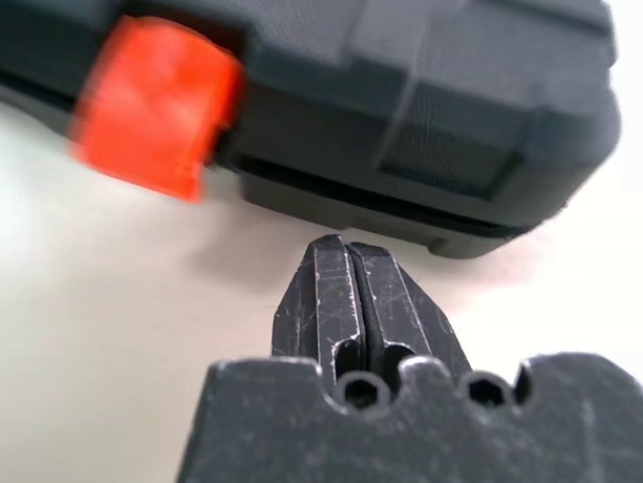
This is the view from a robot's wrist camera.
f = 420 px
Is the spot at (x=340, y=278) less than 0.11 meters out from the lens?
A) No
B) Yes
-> B)
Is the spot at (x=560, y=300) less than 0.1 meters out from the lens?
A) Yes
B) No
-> B)
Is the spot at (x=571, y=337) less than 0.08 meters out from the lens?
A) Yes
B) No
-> B)
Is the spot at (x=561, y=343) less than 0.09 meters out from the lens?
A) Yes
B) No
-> B)
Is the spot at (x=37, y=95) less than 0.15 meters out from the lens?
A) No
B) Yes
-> B)
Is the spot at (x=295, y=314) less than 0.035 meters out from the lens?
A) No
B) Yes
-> A)
